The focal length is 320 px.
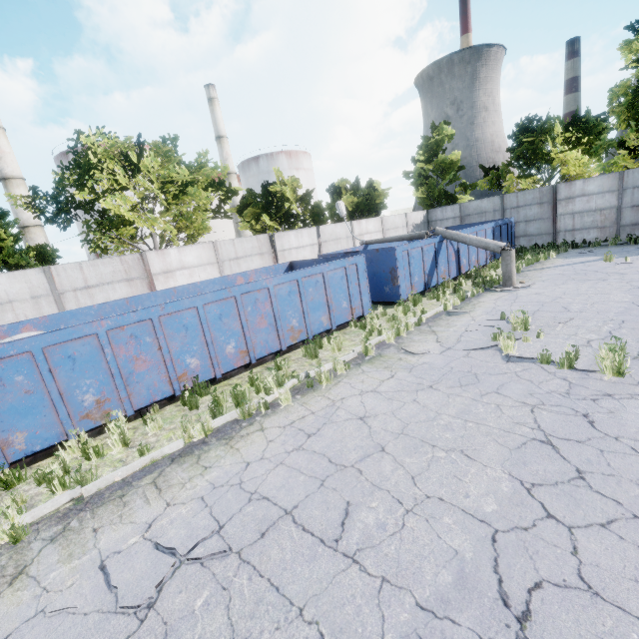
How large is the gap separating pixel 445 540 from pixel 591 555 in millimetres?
1214

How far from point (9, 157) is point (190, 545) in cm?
4535

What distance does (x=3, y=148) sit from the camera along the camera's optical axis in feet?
104

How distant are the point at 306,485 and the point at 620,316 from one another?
8.74 meters

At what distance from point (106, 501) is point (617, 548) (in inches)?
237

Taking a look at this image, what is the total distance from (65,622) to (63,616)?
88 mm

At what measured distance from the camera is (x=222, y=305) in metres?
7.84

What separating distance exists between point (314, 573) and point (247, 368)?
5.90 metres

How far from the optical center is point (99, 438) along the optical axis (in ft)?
21.0

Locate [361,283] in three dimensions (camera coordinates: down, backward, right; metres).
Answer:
(-1.25, -10.95, 1.45)

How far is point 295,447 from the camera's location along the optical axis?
5.05m

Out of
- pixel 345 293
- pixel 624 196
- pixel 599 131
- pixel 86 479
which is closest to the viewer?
pixel 86 479

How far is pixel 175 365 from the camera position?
7.24 metres

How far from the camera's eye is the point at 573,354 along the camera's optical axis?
5.99 metres

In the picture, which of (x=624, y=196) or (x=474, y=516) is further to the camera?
(x=624, y=196)

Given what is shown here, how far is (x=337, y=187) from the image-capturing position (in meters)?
24.5

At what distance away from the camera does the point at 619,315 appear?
7.95 metres

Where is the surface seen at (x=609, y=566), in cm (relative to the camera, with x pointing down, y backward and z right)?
(211, -273, 248)

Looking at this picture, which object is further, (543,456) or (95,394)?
(95,394)

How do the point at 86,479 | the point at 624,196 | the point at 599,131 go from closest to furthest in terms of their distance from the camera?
the point at 86,479 < the point at 624,196 < the point at 599,131

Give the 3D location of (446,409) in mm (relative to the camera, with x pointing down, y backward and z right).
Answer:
(1509, -5336, 2126)

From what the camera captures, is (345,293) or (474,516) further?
(345,293)

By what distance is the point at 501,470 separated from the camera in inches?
154
